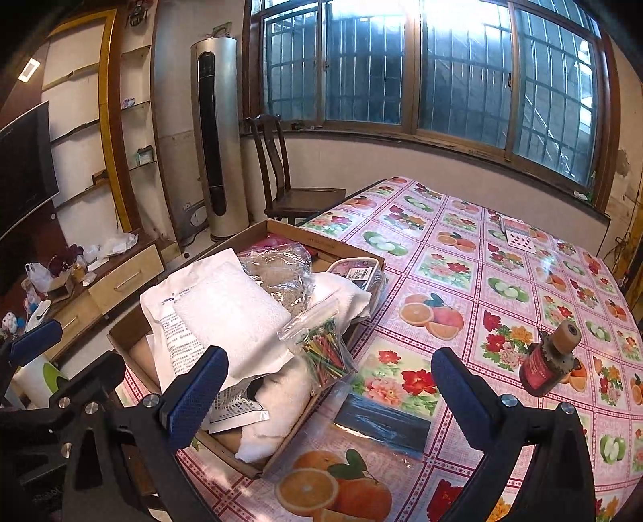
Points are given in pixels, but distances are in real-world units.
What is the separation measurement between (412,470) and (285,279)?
0.707ft

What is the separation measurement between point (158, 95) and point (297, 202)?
146.1 cm

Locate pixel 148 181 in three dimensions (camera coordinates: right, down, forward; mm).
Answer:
(-1403, -740, 1462)

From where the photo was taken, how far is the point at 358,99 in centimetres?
143.4

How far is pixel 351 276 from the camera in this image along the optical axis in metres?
0.29

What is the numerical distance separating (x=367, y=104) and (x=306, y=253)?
5.545ft

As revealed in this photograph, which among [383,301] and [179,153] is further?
[179,153]

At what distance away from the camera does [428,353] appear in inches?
10.27

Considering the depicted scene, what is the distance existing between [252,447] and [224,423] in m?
0.04

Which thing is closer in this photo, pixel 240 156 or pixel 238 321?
pixel 238 321

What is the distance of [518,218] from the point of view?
1.10 meters

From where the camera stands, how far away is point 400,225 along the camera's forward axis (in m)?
0.51

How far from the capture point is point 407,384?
0.23m

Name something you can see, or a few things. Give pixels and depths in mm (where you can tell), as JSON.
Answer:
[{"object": "tablecloth", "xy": [461, 257], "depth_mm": 428}, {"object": "box", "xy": [281, 453]}]

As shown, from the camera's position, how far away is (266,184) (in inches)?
47.98

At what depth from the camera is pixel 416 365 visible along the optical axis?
0.818 ft

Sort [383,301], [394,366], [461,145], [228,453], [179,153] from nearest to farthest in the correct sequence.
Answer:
[228,453], [394,366], [383,301], [461,145], [179,153]

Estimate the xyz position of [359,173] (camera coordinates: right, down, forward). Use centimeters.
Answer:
(21.3, -68.3, 154.4)
